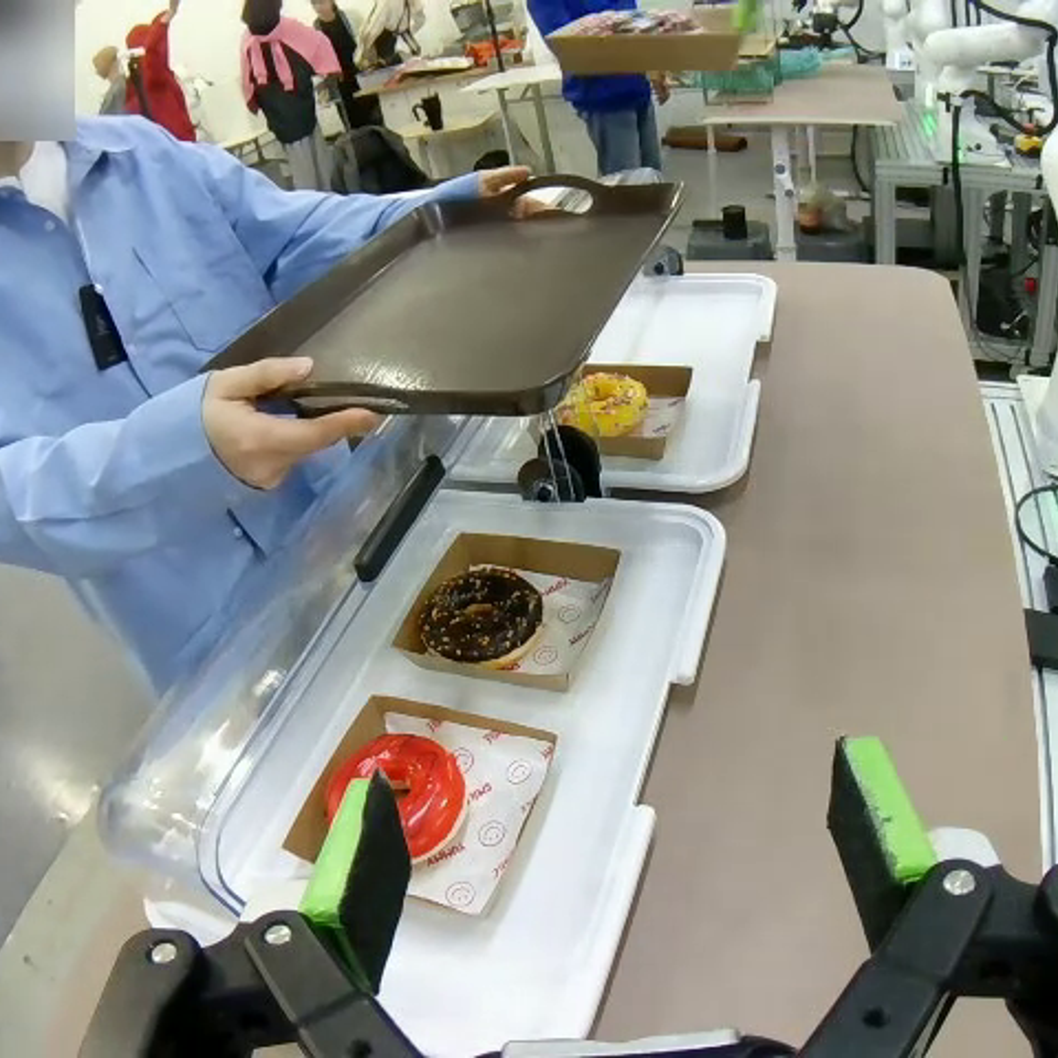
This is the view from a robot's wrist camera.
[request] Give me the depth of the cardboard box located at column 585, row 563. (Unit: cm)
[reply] Approximately 63.0 cm.
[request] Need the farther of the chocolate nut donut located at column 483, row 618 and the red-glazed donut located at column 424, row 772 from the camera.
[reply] The chocolate nut donut.
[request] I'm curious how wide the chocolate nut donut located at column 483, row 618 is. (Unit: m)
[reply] Approximately 0.089 m.
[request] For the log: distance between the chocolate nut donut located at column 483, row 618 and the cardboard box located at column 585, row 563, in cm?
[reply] Approximately 9.6 cm.
